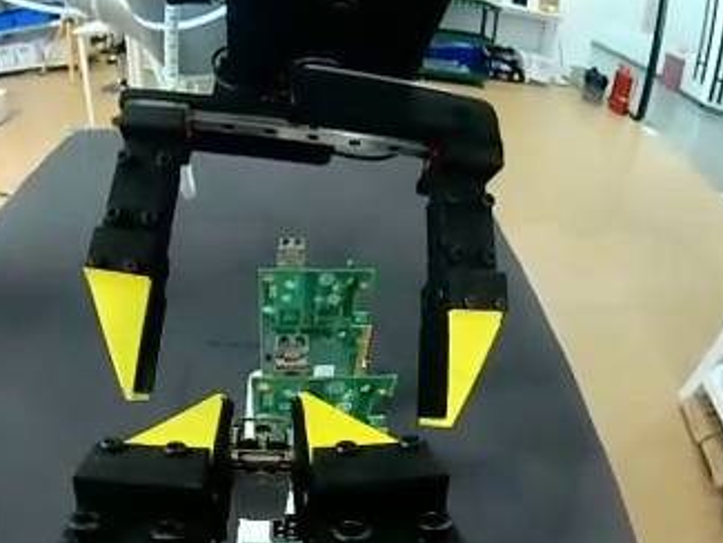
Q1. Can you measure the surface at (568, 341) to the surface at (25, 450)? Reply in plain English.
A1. distance from the surface at (568, 341) to the surface at (25, 450) is roughly 154.5 cm

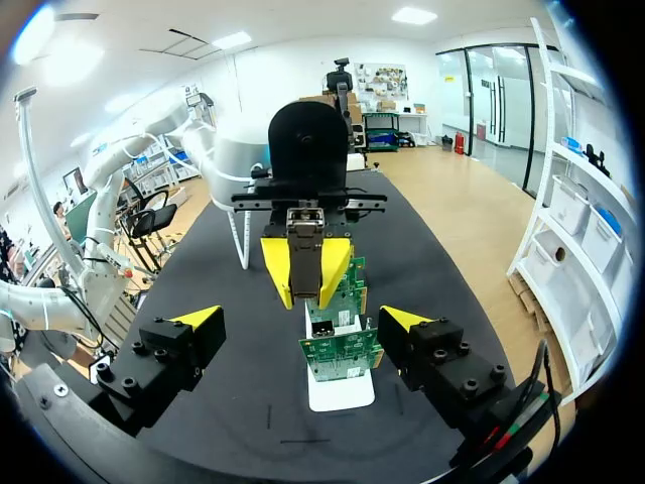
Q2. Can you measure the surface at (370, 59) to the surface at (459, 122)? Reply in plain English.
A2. distance from the surface at (370, 59) to the surface at (459, 122) is roughly 216.6 cm

